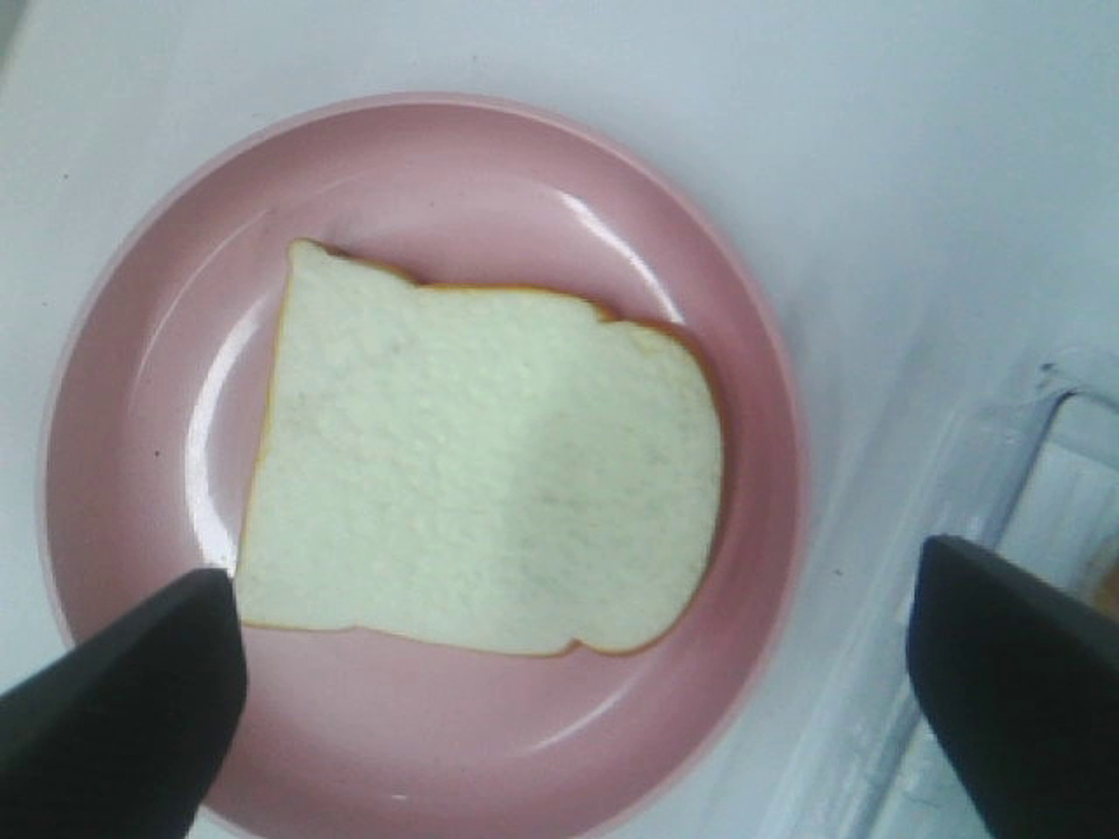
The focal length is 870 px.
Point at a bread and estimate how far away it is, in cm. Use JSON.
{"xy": [492, 462], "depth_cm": 24.5}
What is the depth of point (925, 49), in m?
0.268
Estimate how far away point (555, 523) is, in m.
0.244
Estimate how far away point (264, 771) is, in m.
0.252
